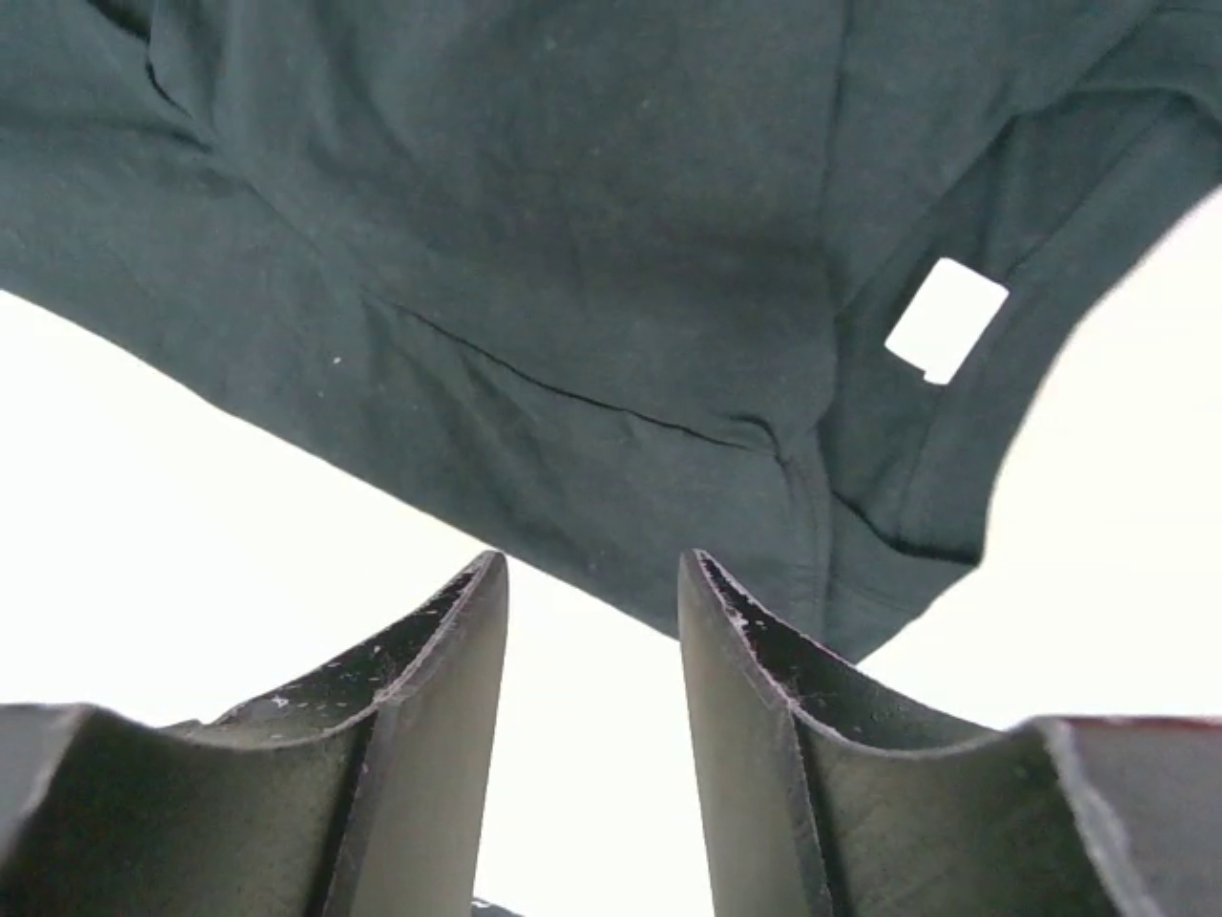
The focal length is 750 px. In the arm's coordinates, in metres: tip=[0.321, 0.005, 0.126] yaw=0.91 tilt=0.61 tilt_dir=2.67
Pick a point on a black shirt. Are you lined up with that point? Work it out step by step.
Black shirt: pixel (575, 251)
Going straight down, the gripper lands at: (638, 439)
Error right in the picture ≈ -0.021 m
Error up in the picture ≈ 0.061 m
Picture right, in the arm's axes = (cos(yaw), sin(yaw)) = (cos(0.91), sin(0.91)) = (0.614, 0.790)
Picture up, in the arm's axes = (-sin(yaw), cos(yaw)) = (-0.790, 0.614)
Move = error right × picture right + error up × picture up = -0.021 × (0.614, 0.790) + 0.061 × (-0.790, 0.614) = (-0.061, 0.021) m
Target = tip + move = (0.321, 0.005) + (-0.061, 0.021) = (0.260, 0.026) m
Length of the move = √((-0.061)² + 0.021²) = 0.065 m
Lined up (within 0.02 m)? 0.065 ≥ 0.02, so no
